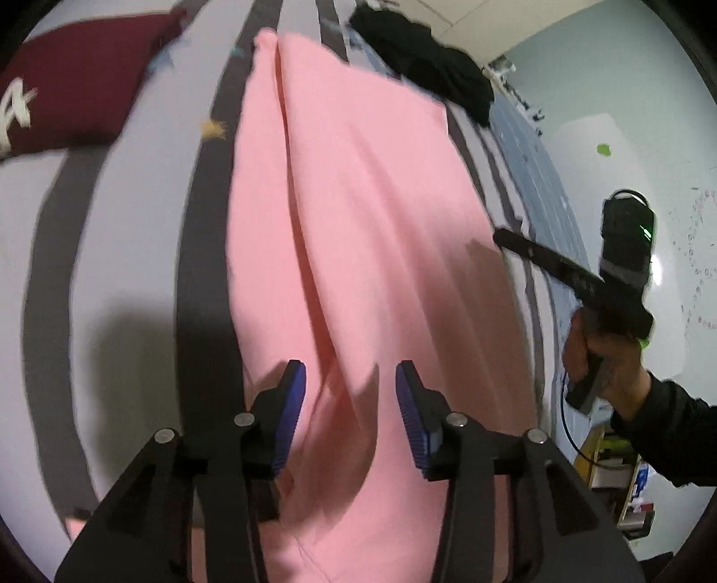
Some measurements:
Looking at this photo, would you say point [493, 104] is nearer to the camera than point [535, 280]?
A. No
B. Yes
A
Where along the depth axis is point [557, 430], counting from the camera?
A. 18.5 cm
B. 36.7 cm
B
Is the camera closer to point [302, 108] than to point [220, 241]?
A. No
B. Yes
A
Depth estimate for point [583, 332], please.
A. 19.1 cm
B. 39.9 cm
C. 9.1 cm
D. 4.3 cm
A
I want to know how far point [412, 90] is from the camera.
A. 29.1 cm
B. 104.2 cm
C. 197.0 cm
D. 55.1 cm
A
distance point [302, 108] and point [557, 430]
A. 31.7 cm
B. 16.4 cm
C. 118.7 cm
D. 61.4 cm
D
